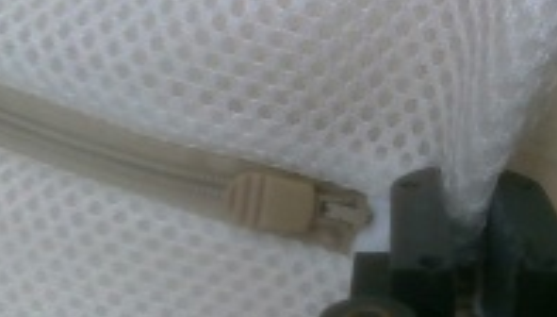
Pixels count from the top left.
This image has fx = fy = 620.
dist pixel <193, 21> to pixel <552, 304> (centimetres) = 7.3
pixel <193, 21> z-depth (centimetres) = 10.8
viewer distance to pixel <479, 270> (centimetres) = 9.5
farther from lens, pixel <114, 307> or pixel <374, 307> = pixel <114, 307>
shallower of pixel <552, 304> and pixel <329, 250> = pixel <552, 304>
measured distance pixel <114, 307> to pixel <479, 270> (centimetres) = 7.3
